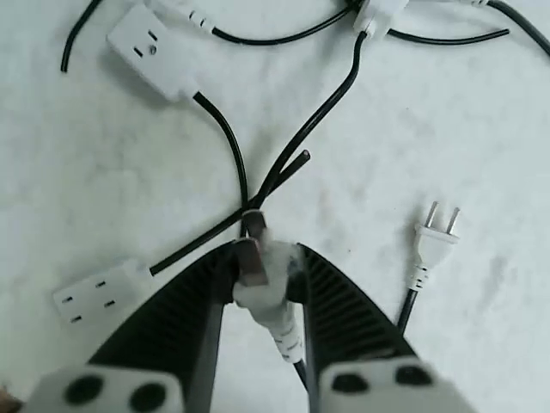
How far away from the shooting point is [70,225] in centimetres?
23.8

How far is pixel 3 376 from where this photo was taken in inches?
9.48

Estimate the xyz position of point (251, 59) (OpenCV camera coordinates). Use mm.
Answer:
(-19, -88, 232)

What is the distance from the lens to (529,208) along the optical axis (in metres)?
0.229

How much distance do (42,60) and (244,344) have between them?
212 mm

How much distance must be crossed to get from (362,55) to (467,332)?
6.90 inches

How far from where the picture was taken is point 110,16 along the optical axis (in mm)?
234

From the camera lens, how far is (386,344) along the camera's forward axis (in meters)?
0.089

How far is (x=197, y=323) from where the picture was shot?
0.095 metres

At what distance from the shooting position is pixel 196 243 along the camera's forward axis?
23.4 cm

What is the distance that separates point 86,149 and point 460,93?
8.89 inches

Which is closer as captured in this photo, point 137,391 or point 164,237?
point 137,391

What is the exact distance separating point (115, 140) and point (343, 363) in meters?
0.204

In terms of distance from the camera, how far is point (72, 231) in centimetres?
23.8

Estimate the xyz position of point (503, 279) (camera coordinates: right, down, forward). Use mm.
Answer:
(130, 43, 229)

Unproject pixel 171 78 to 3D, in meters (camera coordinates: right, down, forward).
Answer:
(-0.062, -0.071, 0.214)

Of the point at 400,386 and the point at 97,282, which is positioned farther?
the point at 97,282

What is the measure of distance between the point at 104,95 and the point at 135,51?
0.039m

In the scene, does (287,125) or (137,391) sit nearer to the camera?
(137,391)

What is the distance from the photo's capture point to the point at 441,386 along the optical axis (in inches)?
2.91

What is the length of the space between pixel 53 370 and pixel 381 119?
9.96 inches
